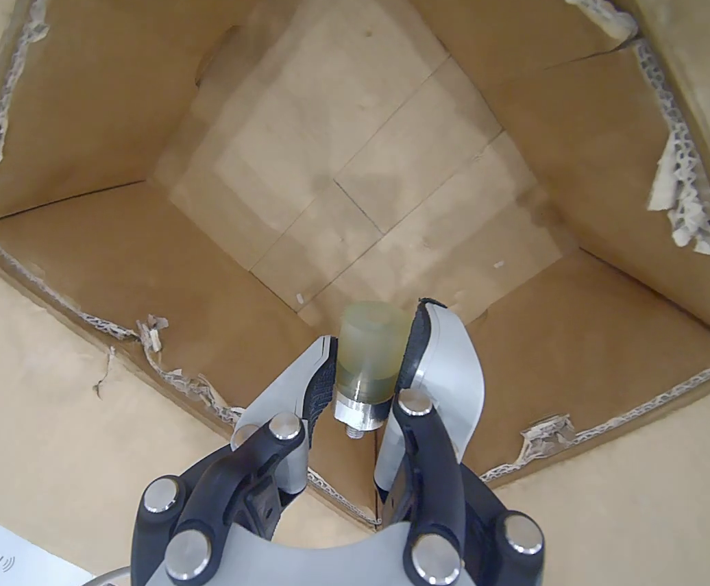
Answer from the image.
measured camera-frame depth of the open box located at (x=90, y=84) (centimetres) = 13.4
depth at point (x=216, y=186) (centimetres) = 26.2
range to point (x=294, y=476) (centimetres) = 8.5
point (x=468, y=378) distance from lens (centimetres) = 8.2
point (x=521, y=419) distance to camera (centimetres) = 20.6
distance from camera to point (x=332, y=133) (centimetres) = 24.9
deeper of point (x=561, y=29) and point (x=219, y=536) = point (x=561, y=29)
